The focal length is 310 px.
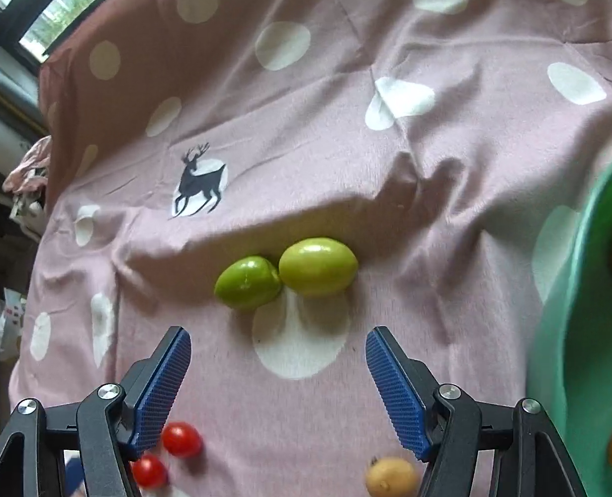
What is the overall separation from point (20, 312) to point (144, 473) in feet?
3.047

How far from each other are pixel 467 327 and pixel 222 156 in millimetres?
256

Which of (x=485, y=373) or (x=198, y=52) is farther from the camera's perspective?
(x=198, y=52)

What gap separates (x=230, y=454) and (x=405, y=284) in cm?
15.8

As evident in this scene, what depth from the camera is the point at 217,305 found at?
0.220 meters

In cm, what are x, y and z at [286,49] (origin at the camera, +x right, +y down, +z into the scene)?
(-1.8, -22.3, 29.2)

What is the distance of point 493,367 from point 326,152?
0.601 ft

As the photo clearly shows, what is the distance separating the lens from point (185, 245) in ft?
0.697

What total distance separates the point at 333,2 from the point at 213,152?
22.8 cm

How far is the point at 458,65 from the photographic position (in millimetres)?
220

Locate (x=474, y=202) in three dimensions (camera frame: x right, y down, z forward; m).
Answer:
(0.091, -0.025, 0.147)

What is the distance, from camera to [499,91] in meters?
0.199

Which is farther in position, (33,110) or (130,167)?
(33,110)

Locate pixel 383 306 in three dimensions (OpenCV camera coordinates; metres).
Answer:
(0.046, 0.034, 0.177)

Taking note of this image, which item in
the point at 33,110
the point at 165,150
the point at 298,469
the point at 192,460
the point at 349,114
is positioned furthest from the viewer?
the point at 33,110

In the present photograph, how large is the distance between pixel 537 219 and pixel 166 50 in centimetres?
47.6

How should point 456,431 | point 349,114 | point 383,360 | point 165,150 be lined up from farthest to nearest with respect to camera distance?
point 165,150, point 349,114, point 383,360, point 456,431

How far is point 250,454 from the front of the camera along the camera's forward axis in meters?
0.163

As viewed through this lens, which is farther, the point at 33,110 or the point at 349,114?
the point at 33,110

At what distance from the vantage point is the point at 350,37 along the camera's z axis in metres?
0.266

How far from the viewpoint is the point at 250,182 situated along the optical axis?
25.3cm

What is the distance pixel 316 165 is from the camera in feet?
0.719

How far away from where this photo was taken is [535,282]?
0.137 m
